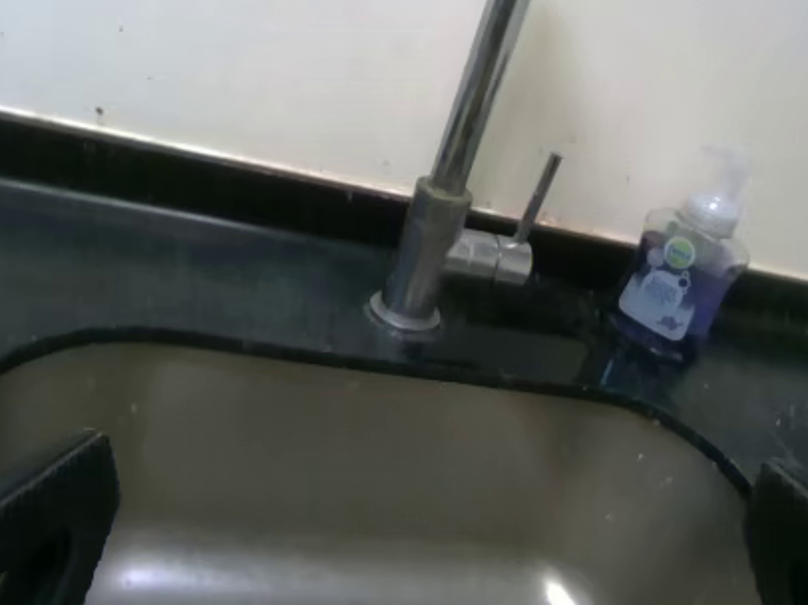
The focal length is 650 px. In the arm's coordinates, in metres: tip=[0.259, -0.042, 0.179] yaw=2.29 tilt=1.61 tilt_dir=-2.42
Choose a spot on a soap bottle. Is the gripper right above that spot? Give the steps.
Soap bottle: at (685, 267)
Spot straight below the gripper: below the picture
Gap right in the picture ≈ 0.210 m
Gap up in the picture ≈ 0.348 m
Picture right, in the arm's axes = (cos(yaw), sin(yaw)) = (cos(2.29), sin(2.29)) = (-0.659, 0.752)
Picture up, in the arm's axes = (-sin(yaw), cos(yaw)) = (-0.752, -0.659)
Move = gap right * picture right + gap up * picture up = 0.210 * (-0.659, 0.752) + 0.348 * (-0.752, -0.659) = (-0.400, -0.071) m
Target = tip + move = (0.259, -0.042) + (-0.400, -0.071) = (-0.141, -0.113) m
Length of the move = sqrt((-0.400)^2 + (-0.071)^2) = 0.406 m
Lined up (within 0.02 m)? 0.406 >= 0.02, so no
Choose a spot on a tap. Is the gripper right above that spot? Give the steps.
Tap: at (482, 108)
Spot straight below the gripper: below the picture
Gap right in the picture ≈ 0.029 m
Gap up in the picture ≈ 0.300 m
Picture right, in the arm's axes = (cos(yaw), sin(yaw)) = (cos(2.29), sin(2.29)) = (-0.659, 0.752)
Picture up, in the arm's axes = (-sin(yaw), cos(yaw)) = (-0.752, -0.659)
Move = gap right * picture right + gap up * picture up = 0.029 * (-0.659, 0.752) + 0.300 * (-0.752, -0.659) = (-0.245, -0.176) m
Target = tip + move = (0.259, -0.042) + (-0.245, -0.176) = (0.014, -0.218) m
Length of the move = sqrt((-0.245)^2 + (-0.176)^2) = 0.302 m
Lined up (within 0.02 m)? 0.302 >= 0.02, so no
